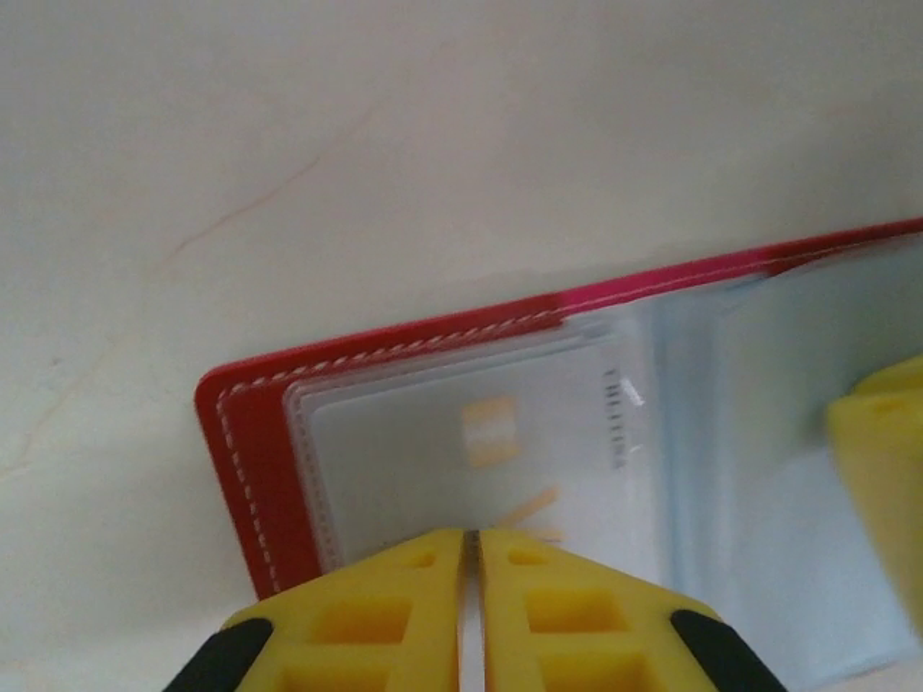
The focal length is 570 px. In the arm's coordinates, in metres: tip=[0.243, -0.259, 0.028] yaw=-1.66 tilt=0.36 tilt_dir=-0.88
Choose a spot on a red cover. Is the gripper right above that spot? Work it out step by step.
Red cover: pixel (245, 433)
Where the gripper would land: (459, 531)
Gap right in the image ≈ -0.035 m
Gap up in the image ≈ 0.021 m
Image right, in the arm's axes = (cos(yaw), sin(yaw)) = (cos(-1.66), sin(-1.66)) = (-0.089, -0.996)
Image up, in the arm's axes = (-sin(yaw), cos(yaw)) = (0.996, -0.089)
Move = gap right × image right + gap up × image up = -0.035 × (-0.089, -0.996) + 0.021 × (0.996, -0.089) = (0.024, 0.033) m
New position = tip + move = (0.243, -0.259) + (0.024, 0.033) = (0.267, -0.226) m
Distance to move = √(0.024² + 0.033²) = 0.041 m
Lined up (within 0.02 m)? 0.041 ≥ 0.02, so no
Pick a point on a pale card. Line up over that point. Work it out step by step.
Pale card: pixel (491, 460)
Where the gripper would land: (459, 531)
Gap right in the image ≈ 0.006 m
Gap up in the image ≈ 0.013 m
Image right, in the arm's axes = (cos(yaw), sin(yaw)) = (cos(-1.66), sin(-1.66)) = (-0.089, -0.996)
Image up, in the arm's axes = (-sin(yaw), cos(yaw)) = (0.996, -0.089)
Move = gap right × image right + gap up × image up = 0.006 × (-0.089, -0.996) + 0.013 × (0.996, -0.089) = (0.012, -0.007) m
New position = tip + move = (0.243, -0.259) + (0.012, -0.007) = (0.255, -0.266) m
Distance to move = √(0.012² + (-0.007)²) = 0.014 m
Lined up to begin with (within 0.02 m)? 0.014 < 0.02, so yes
